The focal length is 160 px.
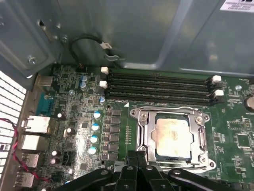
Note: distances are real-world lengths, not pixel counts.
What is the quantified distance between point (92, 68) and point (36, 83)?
0.243 ft

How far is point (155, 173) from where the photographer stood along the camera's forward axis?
0.109 metres

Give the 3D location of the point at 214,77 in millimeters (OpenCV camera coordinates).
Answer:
(115, -25, 204)

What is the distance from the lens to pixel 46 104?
19.2cm

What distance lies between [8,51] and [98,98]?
0.106 metres

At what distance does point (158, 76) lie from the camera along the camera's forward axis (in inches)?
8.55

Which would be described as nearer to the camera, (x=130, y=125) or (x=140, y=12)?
(x=140, y=12)

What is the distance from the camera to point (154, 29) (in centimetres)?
15.8

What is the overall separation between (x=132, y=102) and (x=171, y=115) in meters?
0.052

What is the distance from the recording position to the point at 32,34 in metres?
0.130

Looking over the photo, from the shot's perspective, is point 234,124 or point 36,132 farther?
point 234,124

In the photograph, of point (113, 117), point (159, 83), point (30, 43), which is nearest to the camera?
point (30, 43)

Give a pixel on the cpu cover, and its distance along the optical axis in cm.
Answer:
(146, 131), 18.7 cm

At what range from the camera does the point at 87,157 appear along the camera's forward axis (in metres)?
0.179

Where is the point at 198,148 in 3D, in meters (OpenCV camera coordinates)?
(0.084, 0.060, 0.182)

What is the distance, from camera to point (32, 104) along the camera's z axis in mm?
175

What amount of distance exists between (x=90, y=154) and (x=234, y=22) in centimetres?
19.5

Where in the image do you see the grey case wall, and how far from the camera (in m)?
(138,32), 0.163 m

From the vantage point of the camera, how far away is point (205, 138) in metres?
0.187
